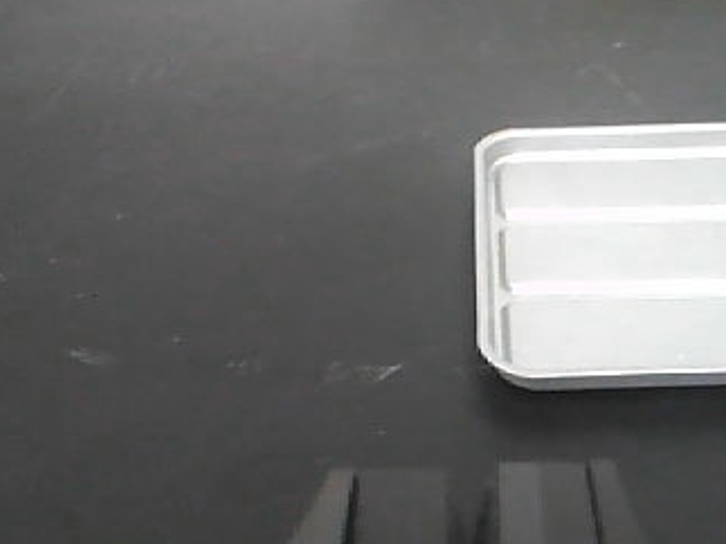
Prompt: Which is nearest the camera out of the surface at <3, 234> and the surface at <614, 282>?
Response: The surface at <614, 282>

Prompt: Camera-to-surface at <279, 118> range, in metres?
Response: About 0.486 m

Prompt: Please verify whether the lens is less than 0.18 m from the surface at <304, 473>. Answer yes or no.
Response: No

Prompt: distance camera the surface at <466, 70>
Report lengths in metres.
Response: About 0.511 m

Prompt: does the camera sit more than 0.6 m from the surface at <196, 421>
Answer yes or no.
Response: No

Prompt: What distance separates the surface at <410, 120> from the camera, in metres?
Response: About 0.477 m

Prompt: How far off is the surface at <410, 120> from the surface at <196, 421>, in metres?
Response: About 0.192 m

